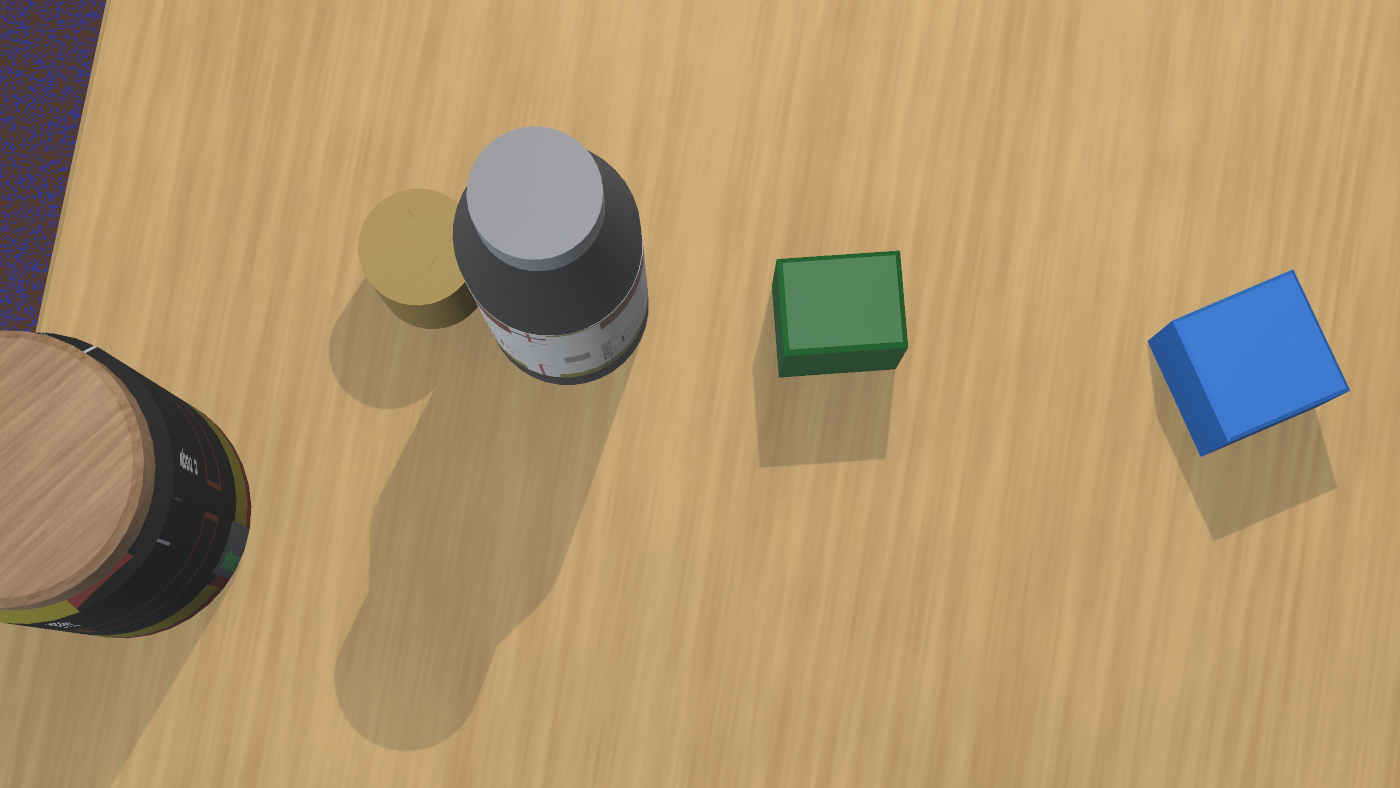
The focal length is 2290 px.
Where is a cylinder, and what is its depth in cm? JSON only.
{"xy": [416, 259], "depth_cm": 60.4}
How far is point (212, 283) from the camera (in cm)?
64.1
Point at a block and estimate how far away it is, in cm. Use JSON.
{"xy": [839, 313], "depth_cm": 59.9}
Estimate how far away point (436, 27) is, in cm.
65.1
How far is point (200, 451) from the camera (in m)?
0.57
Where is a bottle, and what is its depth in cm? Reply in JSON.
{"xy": [553, 255], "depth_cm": 50.1}
